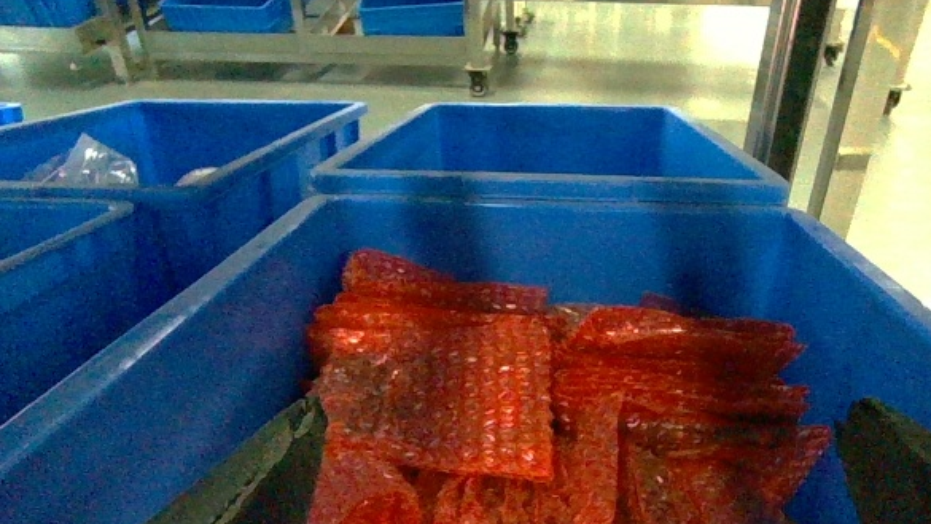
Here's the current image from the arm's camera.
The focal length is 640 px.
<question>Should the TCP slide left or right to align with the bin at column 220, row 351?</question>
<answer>Left</answer>
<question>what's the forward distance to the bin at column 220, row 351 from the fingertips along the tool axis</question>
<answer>Roughly 16.5cm</answer>
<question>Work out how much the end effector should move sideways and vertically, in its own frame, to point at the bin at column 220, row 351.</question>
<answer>15.4cm to the left, 11.3cm down</answer>
